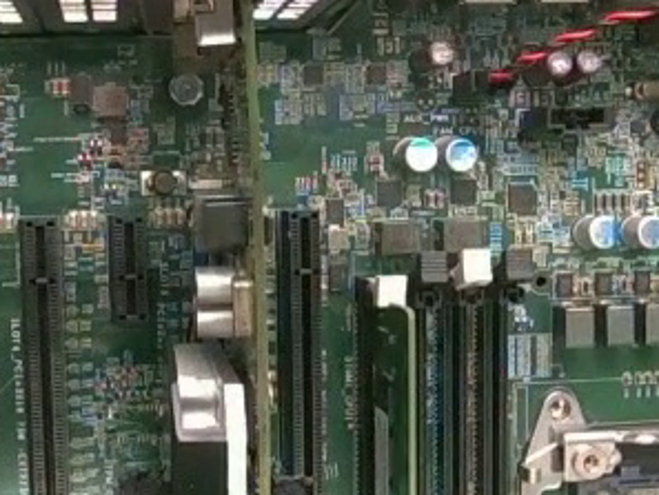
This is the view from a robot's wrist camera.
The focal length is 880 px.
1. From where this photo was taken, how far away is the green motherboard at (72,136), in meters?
Depth: 0.201 m.
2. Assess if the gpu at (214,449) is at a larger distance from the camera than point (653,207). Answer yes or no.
No.
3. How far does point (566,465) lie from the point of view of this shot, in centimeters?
23.3 cm.
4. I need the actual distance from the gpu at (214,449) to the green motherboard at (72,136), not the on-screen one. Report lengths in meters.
approx 0.101 m
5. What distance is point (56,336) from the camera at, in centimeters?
It's about 20.2 cm away.
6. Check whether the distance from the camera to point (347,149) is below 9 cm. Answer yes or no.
No.
